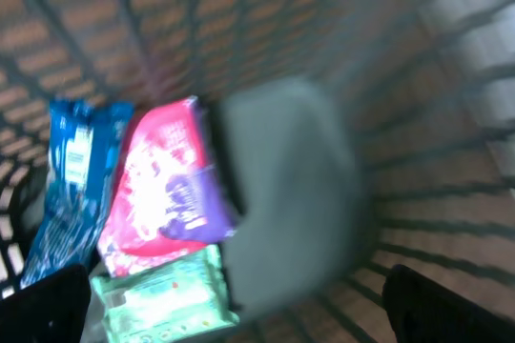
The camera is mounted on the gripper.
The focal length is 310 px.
Should the TCP slide left or right to align with the blue packet at 87,127? Use a full sentence.
Aligning the TCP with the blue packet at 87,127 requires a shift to the left.
Would the gripper still be short of the blue packet at 87,127 after advancing 90 millimeters in the direction it points? True or false?
true
